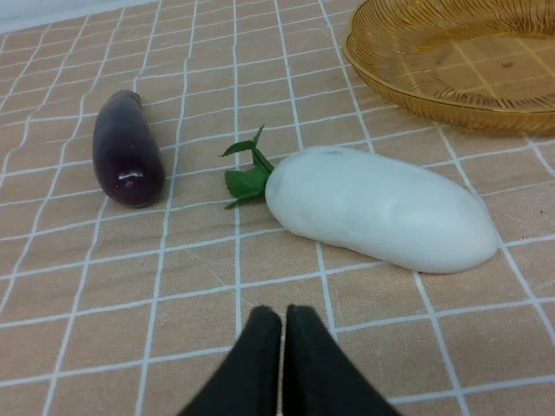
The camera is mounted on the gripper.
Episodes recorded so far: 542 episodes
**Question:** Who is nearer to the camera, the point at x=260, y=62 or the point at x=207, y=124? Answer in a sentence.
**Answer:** Looking at the point at x=260, y=62 and the point at x=207, y=124, what sits nearer the lens is the point at x=207, y=124.

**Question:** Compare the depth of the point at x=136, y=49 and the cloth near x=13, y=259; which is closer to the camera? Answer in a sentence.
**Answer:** Between the cloth near x=13, y=259 and the point at x=136, y=49, the nearer to the camera turns out to be the cloth near x=13, y=259.

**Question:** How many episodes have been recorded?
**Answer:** 542 episodes

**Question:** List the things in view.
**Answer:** Eggplant, white vegetable, amber bowl, checked cloth, dark gripper

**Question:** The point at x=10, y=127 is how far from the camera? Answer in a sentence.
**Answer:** From where the picture was taken, the point at x=10, y=127 is about 47.4 centimeters away.

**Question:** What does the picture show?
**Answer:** A dark purple eggplant, a white radish-like vegetable with green leaves and part of an amber basket or bowl sit on a tan cloth with white grid lines.

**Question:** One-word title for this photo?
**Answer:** Vegetables

